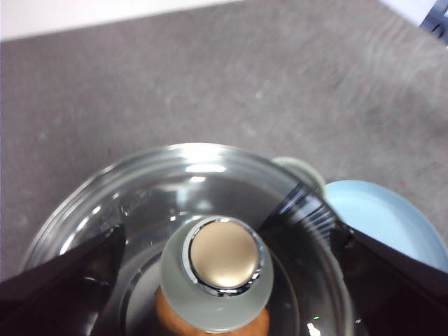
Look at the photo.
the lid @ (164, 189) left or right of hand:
Left.
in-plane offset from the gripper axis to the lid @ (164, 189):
6 cm left / 4 cm down.
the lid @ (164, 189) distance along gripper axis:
14 cm.
